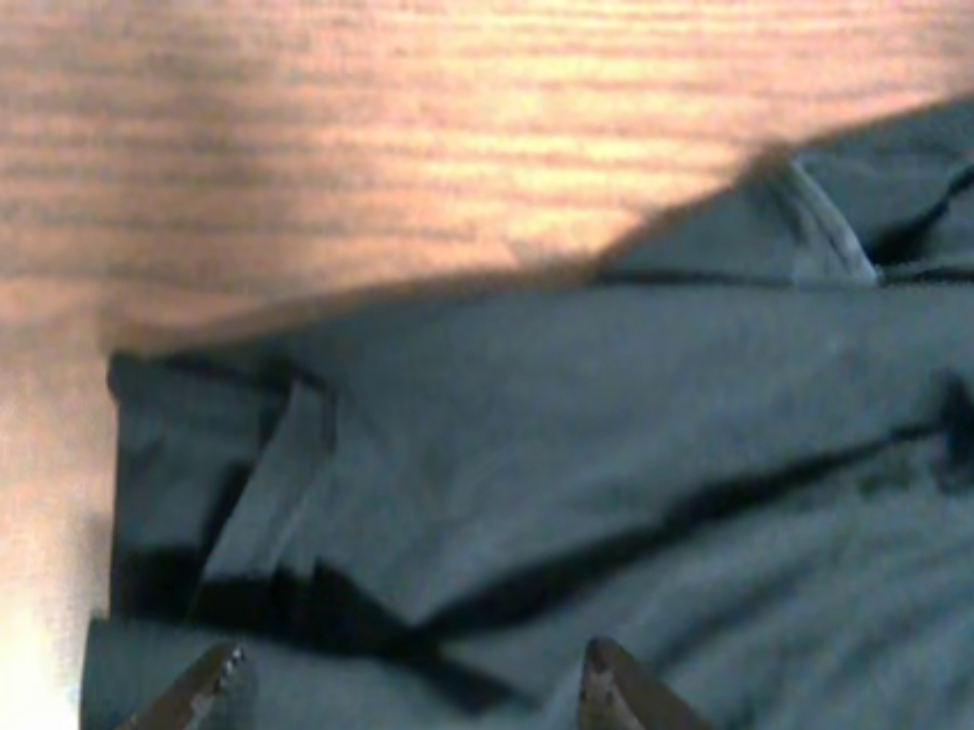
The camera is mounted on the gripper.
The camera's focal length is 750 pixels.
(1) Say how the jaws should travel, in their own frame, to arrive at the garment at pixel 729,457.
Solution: Right 4.2in; down 1.8in; forward 5.4in.
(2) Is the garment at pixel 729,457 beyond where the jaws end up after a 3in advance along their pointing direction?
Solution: Yes.
